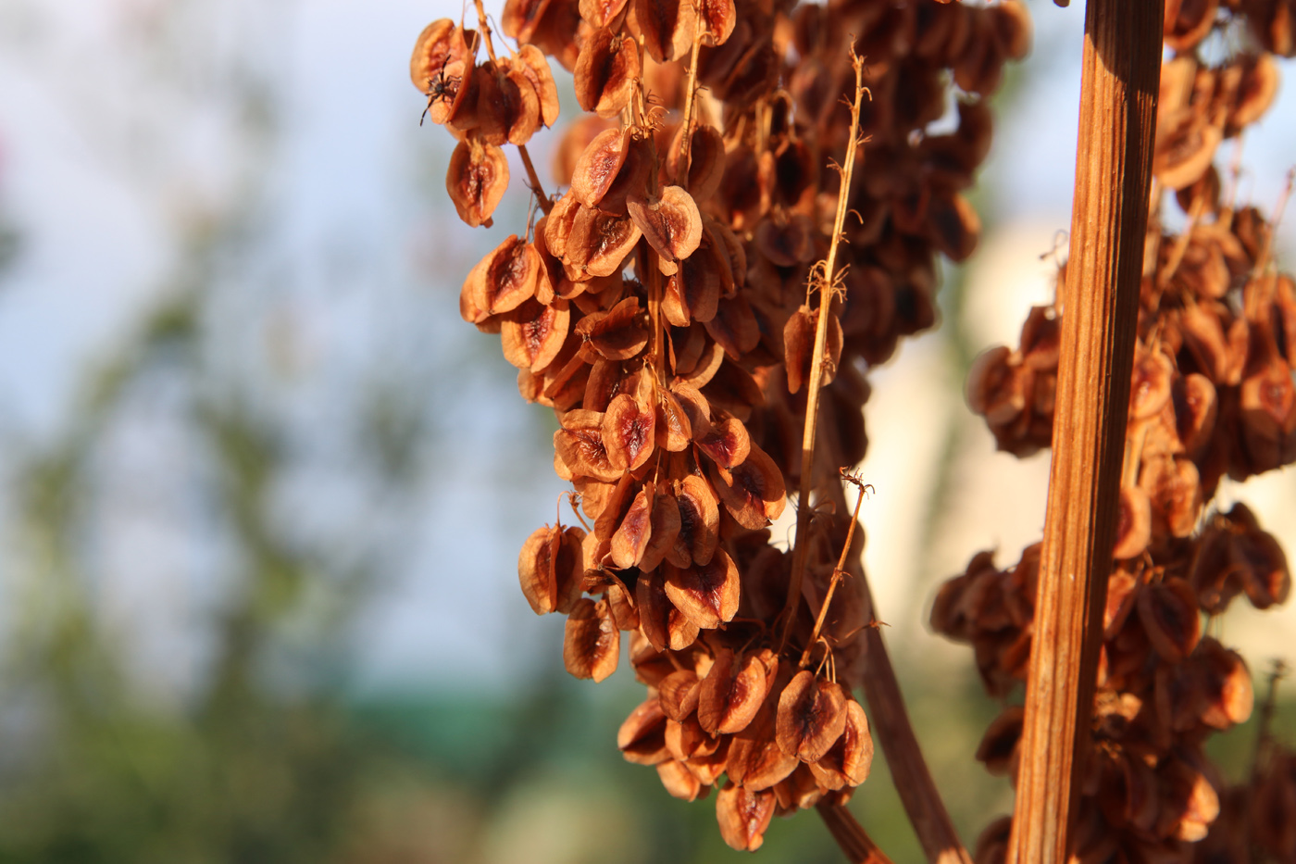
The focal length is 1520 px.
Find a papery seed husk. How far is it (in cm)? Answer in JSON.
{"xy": [810, 716], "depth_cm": 8.9}
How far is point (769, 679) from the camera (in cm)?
9.0
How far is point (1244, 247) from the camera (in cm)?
11.6
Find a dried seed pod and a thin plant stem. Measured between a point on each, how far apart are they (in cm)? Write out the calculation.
Dried seed pod: pixel (443, 71), depth ≈ 9.3 cm
Thin plant stem: pixel (819, 368), depth ≈ 9.1 cm
Difference in the image plane ≈ 2.9 cm
Depth difference = 9.3 - 9.1 = 0.2 cm
Total distance = √(difference in the image plane² + depth difference²) = √(2.9² + 0.2²) = 2.9 cm
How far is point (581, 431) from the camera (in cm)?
8.8
